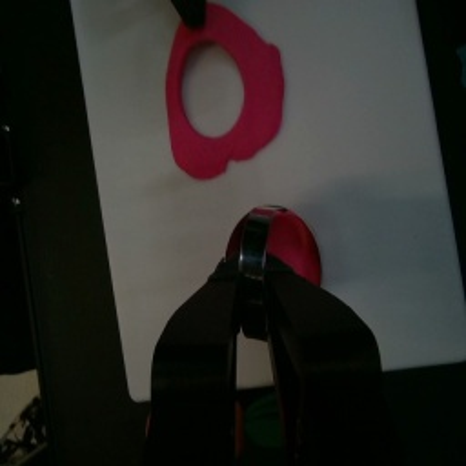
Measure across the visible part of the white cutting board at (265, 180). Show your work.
Actual size ≈ 26.8 cm
Edge pixels: (103, 204), (439, 155)
Size in the image = √((439 - 103)² + (204 - 155)²) = 340 px
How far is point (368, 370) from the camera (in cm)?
7.0
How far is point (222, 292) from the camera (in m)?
0.102
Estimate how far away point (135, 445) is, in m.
0.260
